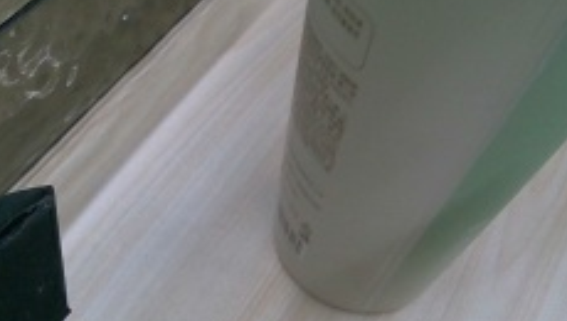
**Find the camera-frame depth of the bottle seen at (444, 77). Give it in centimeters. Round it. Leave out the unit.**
11

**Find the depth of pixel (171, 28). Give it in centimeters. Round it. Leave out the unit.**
31

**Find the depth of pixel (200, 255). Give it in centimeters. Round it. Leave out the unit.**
24

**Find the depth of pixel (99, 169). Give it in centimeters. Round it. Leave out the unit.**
26

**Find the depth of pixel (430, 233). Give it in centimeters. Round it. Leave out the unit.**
17

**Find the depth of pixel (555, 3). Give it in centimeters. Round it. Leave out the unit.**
9

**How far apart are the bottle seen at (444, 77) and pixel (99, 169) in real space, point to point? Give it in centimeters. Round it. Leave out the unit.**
19

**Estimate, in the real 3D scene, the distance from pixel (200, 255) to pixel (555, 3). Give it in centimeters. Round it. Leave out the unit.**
18

